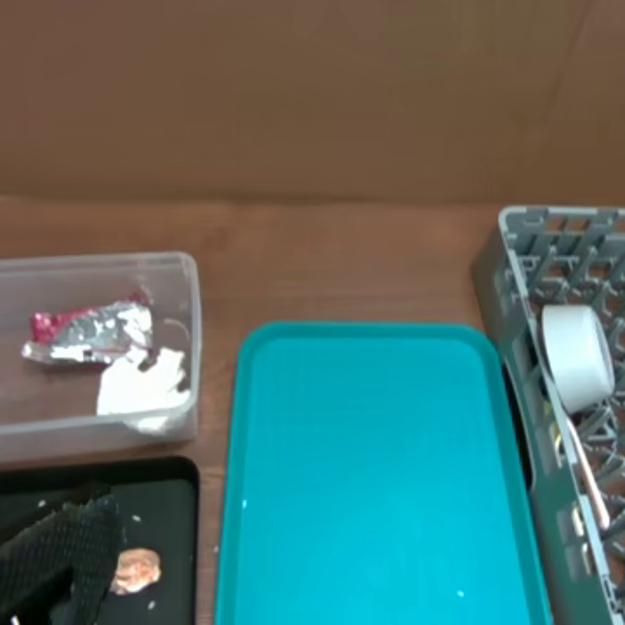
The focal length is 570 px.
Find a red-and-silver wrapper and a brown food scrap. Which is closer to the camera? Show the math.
Red-and-silver wrapper: pixel (92, 335), depth ≈ 59.2 cm
Brown food scrap: pixel (138, 561), depth ≈ 49.7 cm
Depths: 49.7 < 59.2
Answer: brown food scrap
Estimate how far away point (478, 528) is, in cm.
56.8
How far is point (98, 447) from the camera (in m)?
0.534
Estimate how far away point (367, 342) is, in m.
0.674
